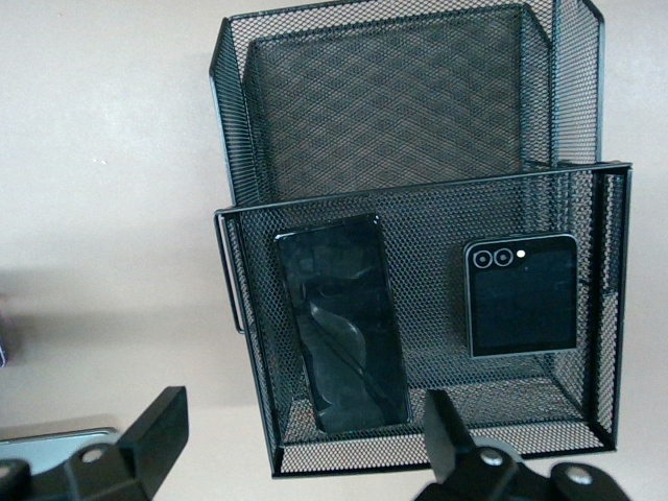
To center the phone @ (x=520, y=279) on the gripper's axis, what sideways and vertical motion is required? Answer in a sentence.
To center the phone @ (x=520, y=279) on the tool axis, the gripper moves 13.2cm right and 3.0cm up.
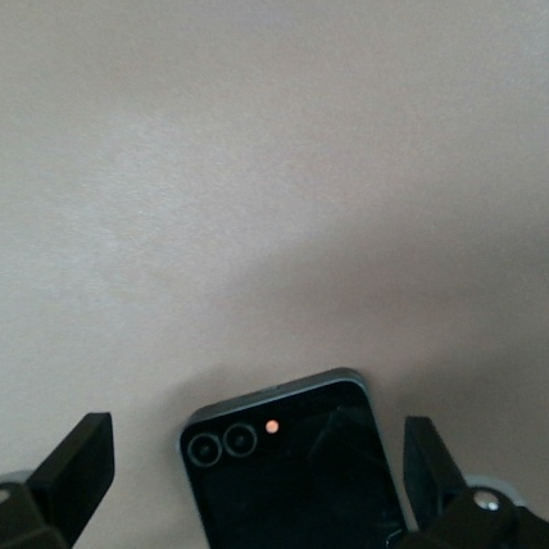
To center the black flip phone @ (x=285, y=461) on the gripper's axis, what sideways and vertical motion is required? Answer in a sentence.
To center the black flip phone @ (x=285, y=461) on the tool axis, the gripper moves 0.7cm right and 2.0cm down.
